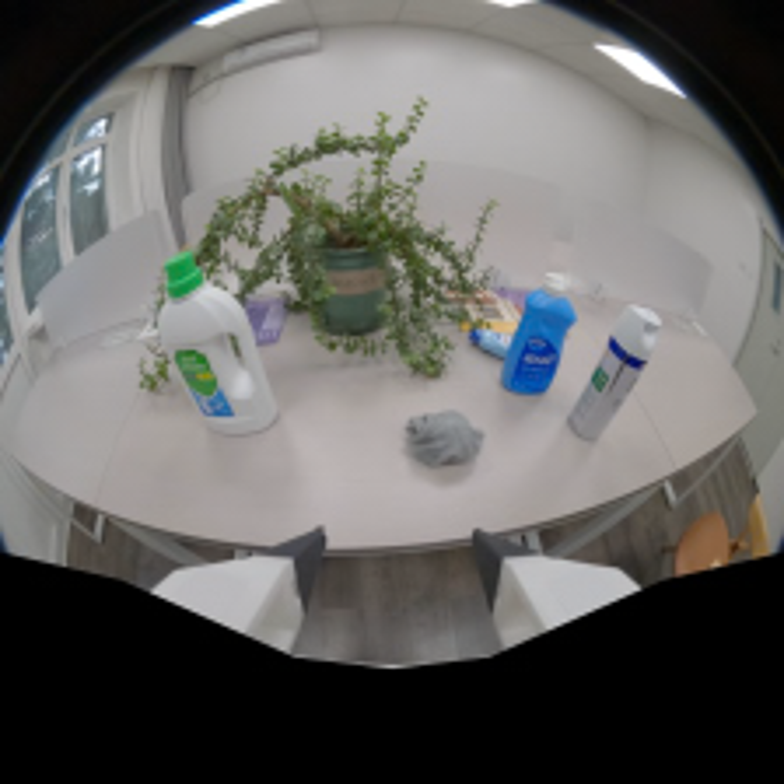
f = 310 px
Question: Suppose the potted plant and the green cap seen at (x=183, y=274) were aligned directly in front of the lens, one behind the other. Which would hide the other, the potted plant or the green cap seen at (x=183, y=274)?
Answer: The green cap

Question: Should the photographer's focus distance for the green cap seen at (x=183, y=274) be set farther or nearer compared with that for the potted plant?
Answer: Nearer

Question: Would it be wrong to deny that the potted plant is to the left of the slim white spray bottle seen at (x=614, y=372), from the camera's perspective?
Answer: Yes

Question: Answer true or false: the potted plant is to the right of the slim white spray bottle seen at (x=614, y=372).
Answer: False

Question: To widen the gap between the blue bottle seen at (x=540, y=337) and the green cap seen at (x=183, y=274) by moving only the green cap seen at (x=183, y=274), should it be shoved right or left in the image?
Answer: Left

